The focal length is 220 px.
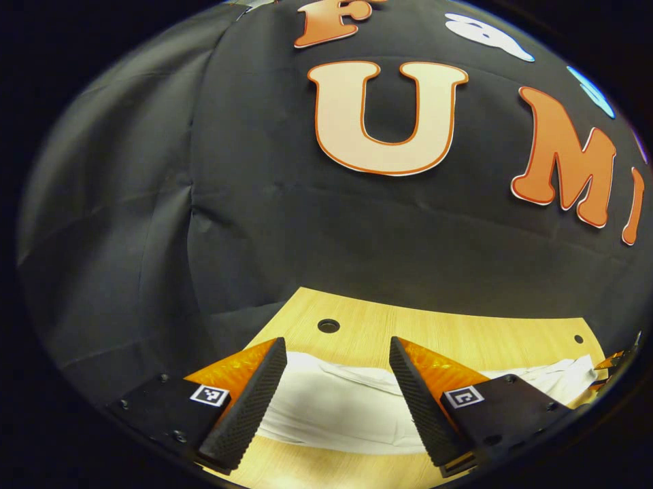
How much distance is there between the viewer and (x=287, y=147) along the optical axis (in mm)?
339

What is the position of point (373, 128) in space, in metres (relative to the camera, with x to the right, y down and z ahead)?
(0.068, -0.202, 0.281)

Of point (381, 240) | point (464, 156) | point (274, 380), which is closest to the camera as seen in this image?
point (274, 380)

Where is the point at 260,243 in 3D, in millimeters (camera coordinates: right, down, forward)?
(-139, -3, 444)

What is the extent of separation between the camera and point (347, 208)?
36.0cm

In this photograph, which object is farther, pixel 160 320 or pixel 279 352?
pixel 160 320

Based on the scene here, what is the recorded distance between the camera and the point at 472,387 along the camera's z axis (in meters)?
0.056

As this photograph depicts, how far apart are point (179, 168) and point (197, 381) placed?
47.9 centimetres

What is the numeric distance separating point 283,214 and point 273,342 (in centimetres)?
30.8

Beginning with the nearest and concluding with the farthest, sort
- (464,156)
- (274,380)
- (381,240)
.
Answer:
1. (274,380)
2. (464,156)
3. (381,240)

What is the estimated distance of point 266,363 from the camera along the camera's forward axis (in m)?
0.104

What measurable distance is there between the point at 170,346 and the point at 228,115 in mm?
669

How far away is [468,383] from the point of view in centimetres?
6.5

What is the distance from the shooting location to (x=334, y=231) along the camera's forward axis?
38.8cm

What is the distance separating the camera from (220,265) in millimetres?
476

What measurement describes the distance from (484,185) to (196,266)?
2.100 feet

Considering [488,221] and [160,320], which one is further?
[160,320]

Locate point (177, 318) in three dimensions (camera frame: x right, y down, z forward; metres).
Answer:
(-0.418, 0.228, 0.466)

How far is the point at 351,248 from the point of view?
1.290ft

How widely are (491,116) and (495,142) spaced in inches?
1.97

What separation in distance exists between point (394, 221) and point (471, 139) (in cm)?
20.3

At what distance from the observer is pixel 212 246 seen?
0.458m

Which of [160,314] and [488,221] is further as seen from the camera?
[160,314]
